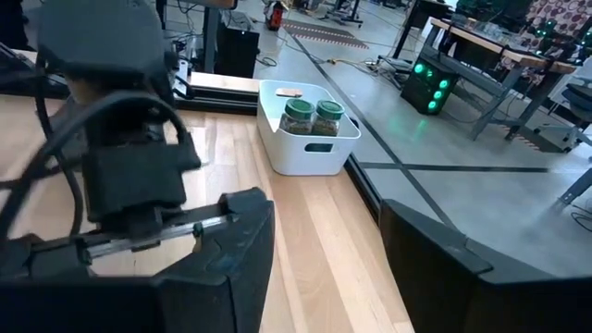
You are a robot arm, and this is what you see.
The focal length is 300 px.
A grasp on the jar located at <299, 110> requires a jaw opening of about 0.04 meters.
